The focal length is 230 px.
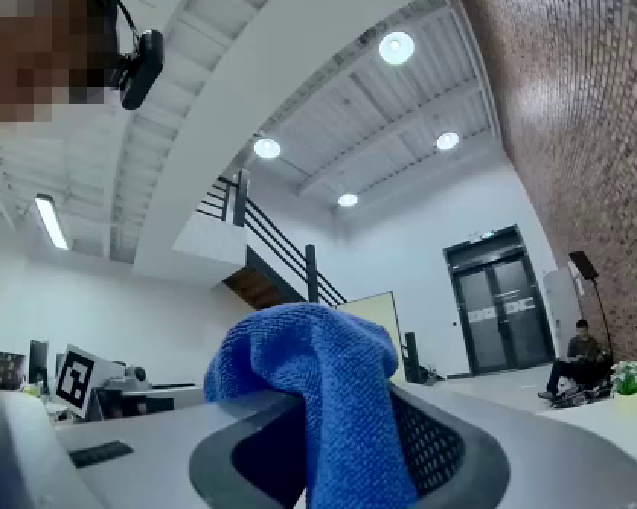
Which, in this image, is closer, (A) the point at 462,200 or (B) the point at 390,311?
(B) the point at 390,311

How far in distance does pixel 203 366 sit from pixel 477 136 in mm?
8159

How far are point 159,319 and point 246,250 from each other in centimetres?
185.6

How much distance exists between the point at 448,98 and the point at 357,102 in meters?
2.023

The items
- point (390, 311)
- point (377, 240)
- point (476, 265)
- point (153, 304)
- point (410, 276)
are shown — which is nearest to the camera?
point (390, 311)

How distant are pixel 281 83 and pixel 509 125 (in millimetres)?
4676

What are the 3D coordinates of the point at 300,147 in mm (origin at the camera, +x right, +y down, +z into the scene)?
(-485, -2709, 5618)

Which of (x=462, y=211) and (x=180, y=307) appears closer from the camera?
(x=180, y=307)

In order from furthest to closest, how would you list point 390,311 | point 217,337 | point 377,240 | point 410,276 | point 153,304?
point 377,240 > point 410,276 > point 217,337 > point 153,304 > point 390,311

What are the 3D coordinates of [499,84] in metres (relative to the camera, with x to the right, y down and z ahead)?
(2.927, -3.003, 2.714)

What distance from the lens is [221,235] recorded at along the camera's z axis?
3234mm

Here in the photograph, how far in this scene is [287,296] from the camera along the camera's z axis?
4.112m

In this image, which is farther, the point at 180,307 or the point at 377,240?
the point at 377,240

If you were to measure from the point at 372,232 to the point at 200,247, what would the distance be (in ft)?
16.722

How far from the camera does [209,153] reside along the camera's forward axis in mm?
1490

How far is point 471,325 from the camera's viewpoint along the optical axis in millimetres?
4464

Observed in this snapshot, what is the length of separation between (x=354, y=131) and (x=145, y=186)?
4.765 m

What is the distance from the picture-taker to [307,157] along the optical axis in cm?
594.1

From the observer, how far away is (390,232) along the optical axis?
21.112ft

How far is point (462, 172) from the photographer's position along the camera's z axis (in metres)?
5.284

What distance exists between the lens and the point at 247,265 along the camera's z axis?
3793mm

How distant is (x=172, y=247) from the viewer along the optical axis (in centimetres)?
268.2

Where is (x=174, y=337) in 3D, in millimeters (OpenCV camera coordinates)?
(-2400, 1313, 3420)
